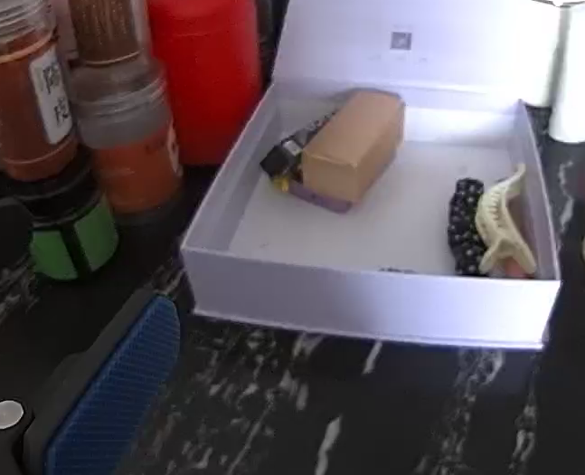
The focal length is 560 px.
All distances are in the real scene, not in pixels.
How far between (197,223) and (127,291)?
8.3 centimetres

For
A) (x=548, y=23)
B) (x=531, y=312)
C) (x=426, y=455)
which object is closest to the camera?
(x=426, y=455)

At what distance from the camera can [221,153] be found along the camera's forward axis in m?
0.475

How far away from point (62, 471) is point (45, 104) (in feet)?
0.991

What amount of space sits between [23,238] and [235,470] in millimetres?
185

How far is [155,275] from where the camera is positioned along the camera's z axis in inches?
15.52

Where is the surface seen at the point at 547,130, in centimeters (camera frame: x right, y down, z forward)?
(24.7, -10.0, 49.5)

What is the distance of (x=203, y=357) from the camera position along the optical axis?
0.340 metres

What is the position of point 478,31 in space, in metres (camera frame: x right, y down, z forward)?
(0.163, -0.182, 0.450)

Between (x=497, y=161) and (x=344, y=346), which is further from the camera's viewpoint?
(x=497, y=161)

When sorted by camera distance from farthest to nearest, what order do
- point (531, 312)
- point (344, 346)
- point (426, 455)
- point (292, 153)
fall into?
point (292, 153), point (344, 346), point (531, 312), point (426, 455)

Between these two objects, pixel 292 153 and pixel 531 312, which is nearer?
pixel 531 312

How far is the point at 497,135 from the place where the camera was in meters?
0.463

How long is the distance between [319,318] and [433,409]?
88mm

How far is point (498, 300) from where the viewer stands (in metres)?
0.297

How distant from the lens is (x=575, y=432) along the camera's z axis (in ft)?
0.890

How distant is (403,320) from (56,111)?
0.255 meters

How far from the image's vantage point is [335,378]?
1.058 feet

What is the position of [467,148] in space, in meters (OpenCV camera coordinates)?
(0.156, -0.078, 0.476)

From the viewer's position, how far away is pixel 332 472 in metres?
0.278

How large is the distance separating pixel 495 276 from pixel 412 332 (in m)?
0.075

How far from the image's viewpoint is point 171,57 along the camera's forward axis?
411 mm

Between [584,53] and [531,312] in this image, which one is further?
[584,53]
